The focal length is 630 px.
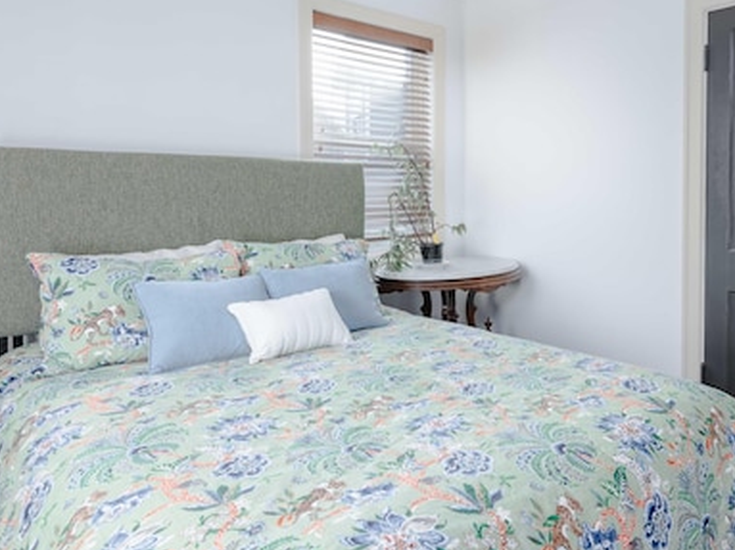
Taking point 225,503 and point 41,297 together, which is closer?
point 225,503

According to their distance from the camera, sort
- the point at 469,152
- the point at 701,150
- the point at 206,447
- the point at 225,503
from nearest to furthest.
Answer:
the point at 225,503, the point at 206,447, the point at 701,150, the point at 469,152

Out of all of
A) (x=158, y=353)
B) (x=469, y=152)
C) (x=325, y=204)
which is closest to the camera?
(x=158, y=353)

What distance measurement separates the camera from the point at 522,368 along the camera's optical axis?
6.49 feet

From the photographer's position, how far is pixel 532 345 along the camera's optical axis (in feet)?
7.41

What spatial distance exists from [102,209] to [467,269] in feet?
5.89

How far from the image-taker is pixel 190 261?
2581 mm

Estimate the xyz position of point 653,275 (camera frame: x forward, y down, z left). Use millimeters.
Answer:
(3071, 2, -1479)

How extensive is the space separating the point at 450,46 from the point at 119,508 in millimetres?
3481

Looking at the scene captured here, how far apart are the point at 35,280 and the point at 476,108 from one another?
8.70 feet

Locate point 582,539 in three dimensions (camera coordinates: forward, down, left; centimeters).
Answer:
(122, 53, -43)

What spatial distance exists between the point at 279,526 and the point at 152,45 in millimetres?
2460

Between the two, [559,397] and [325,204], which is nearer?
[559,397]

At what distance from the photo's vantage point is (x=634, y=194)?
311 cm

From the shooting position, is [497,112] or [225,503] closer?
[225,503]

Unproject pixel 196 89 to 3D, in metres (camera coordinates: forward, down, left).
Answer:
(3.08, -0.88, 0.78)

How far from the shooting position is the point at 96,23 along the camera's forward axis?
2811 mm

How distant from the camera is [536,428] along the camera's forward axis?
1467 mm

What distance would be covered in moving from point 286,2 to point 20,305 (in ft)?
6.19

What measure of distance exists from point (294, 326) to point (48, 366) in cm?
79

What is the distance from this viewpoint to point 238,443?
5.01ft

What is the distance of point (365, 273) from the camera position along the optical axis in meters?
2.81

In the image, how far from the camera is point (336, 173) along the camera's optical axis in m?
3.39
